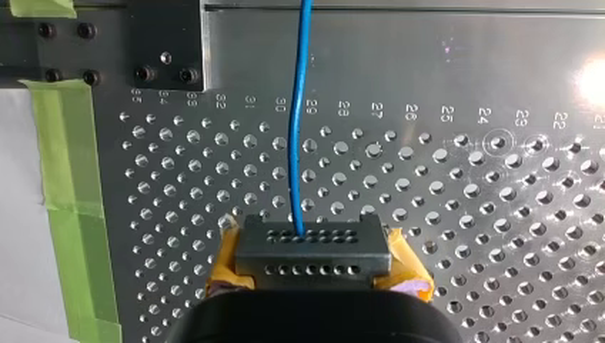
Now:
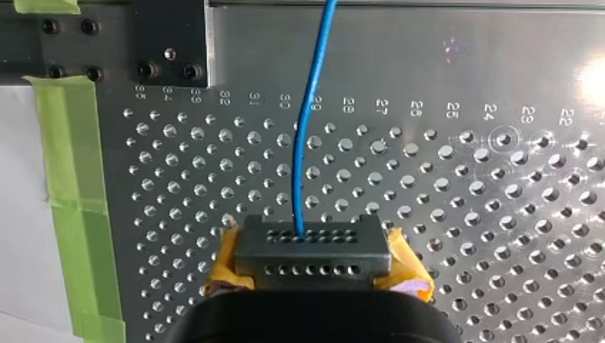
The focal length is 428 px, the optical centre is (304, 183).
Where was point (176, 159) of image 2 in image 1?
[172, 162]
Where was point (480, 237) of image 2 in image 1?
[474, 240]
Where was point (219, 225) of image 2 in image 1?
[215, 227]
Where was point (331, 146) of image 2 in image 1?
[327, 149]
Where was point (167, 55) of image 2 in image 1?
[163, 58]
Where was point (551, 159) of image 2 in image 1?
[545, 162]
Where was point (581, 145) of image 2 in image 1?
[575, 148]
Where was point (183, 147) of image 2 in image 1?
[179, 151]
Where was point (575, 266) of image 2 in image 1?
[569, 268]
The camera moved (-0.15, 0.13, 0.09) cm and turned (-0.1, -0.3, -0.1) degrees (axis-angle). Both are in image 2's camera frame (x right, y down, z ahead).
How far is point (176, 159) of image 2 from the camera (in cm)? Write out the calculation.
Match in image 1: (172, 162)
Lens distortion: small
Corrected for the turn = (172, 162) rotated by (0.1, 0.3, 0.1) degrees = (174, 161)
Shift in x = 174 - 176 = -2 px, too small to triangulate
Estimated depth: about 29.8 cm
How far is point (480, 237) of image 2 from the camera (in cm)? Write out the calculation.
Match in image 1: (474, 240)
Lens distortion: small
Corrected for the turn = (474, 240) rotated by (0.1, 0.3, 0.1) degrees = (476, 240)
Shift in x = 476 - 480 = -4 px, too small to triangulate
Estimated depth: about 26.7 cm
